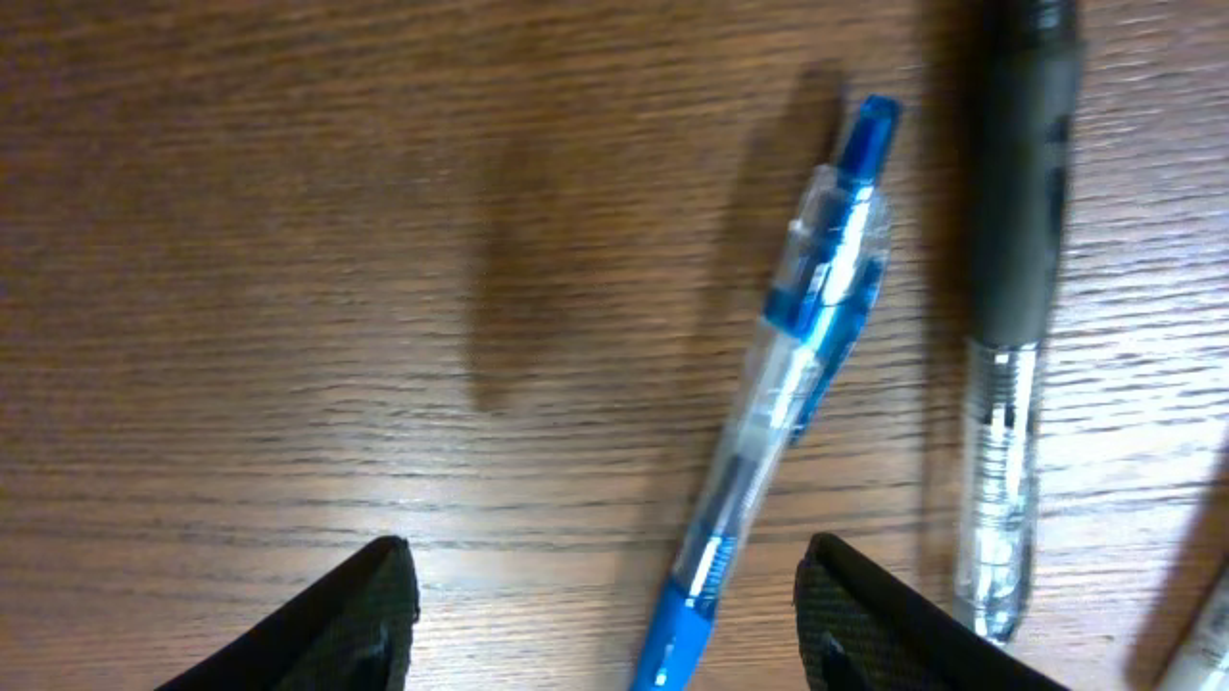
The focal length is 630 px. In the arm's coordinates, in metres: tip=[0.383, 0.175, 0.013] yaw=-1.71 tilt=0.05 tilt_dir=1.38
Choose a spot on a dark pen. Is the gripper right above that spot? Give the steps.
Dark pen: at (1030, 87)
Spot straight below the gripper: (616, 476)
Offset right in the picture ≈ 0.050 m
Offset up in the picture ≈ 0.069 m
Picture right, in the arm's axes = (cos(yaw), sin(yaw)) = (cos(-1.71), sin(-1.71)) = (-0.139, -0.990)
Picture up, in the arm's axes = (-sin(yaw), cos(yaw)) = (0.990, -0.139)
Move = offset right · picture right + offset up · picture up = 0.050 · (-0.139, -0.990) + 0.069 · (0.990, -0.139) = (0.061, -0.059) m
New position = tip + move = (0.383, 0.175) + (0.061, -0.059) = (0.444, 0.116) m
Length of the move = √(0.061² + (-0.059)²) = 0.085 m
Lined up (within 0.02 m)? 0.085 ≥ 0.02, so no
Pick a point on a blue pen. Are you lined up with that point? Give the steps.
Blue pen: at (834, 258)
Spot straight below the gripper: (616, 476)
Offset right in the picture ≈ 0.030 m
Offset up in the picture ≈ 0.045 m
Picture right, in the arm's axes = (cos(yaw), sin(yaw)) = (cos(-1.71), sin(-1.71)) = (-0.139, -0.990)
Picture up, in the arm's axes = (-sin(yaw), cos(yaw)) = (0.990, -0.139)
Move = offset right · picture right + offset up · picture up = 0.030 · (-0.139, -0.990) + 0.045 · (0.990, -0.139) = (0.040, -0.036) m
New position = tip + move = (0.383, 0.175) + (0.040, -0.036) = (0.423, 0.139) m
Length of the move = √(0.040² + (-0.036)²) = 0.054 m
Lined up (within 0.02 m)? 0.054 ≥ 0.02, so no
